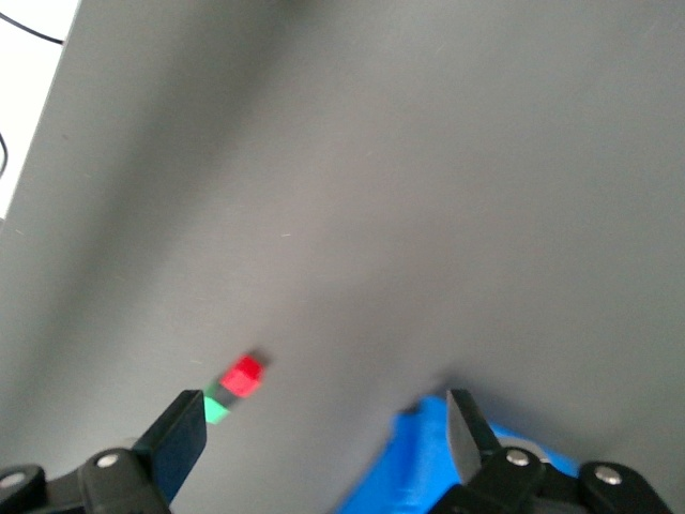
Is the red cube at (x=245, y=373) too wide to fit between gripper fingers that open to 2.8 cm? True or false?

true

How should the green cube at (x=215, y=412) be displaced, using the camera's left/right, up/down and forward/back directions, so that it sits where the red cube at (x=245, y=373) is?

5.3 cm right; 6.9 cm up; 4.0 cm back

